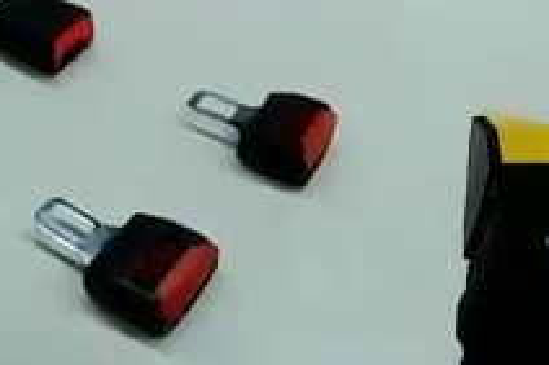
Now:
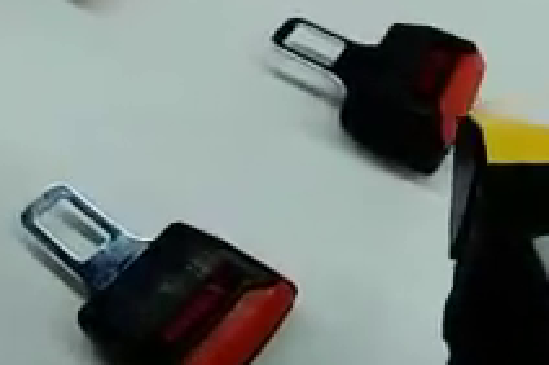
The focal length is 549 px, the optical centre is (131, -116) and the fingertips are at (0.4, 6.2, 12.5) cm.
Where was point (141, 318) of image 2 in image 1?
[123, 271]
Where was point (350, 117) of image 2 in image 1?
[243, 153]
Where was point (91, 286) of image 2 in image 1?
[82, 258]
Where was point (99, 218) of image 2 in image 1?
[87, 215]
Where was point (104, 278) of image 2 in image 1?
[92, 252]
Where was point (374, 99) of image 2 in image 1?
[257, 141]
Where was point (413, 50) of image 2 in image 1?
[283, 109]
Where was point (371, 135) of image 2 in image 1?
[258, 164]
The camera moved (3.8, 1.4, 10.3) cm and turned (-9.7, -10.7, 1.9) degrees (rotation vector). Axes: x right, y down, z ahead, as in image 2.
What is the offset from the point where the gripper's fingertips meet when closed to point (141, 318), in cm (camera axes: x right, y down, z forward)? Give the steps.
Same point in image 1: (123, 271)
Lens distortion: noticeable, but triangulation still works here
Without the rotation = (123, 271) rotated by (9.7, 10.7, -1.9) degrees = (233, 149)
Parallax in y = 149 - 318 = -169 px
Pixels from centre = 149 - (-116) = 265 px
Depth = (focal length * move down - pixels from centre * move ahead) / parallax = (549 * 1.4 - 265 * 10.3) / (-169) = (768.6 - 2729.5) / (-169) = -1960.9 / (-169) = 11.6 cm
Right of the camera: about 0.3 cm
Down from the camera: about 11.9 cm
Offset = (right, down, depth) - fingertips = (0.3, 11.9, 11.6) - (0.4, 6.2, 12.5) = (-0.1, 5.7, -0.9) cm
Between the fingers? no
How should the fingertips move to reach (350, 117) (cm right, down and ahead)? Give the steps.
Same point in image 1: (243, 153)
Lens distortion: too large to triangulate
Depth by eye: about 18.2 cm
Right of the camera: about 8.3 cm
Down from the camera: about 8.8 cm
Offset = (right, down, depth) - fingertips = (8.3, 8.8, 18.2) - (0.4, 6.2, 12.5) = (7.9, 2.6, 5.7) cm
Between the fingers? no
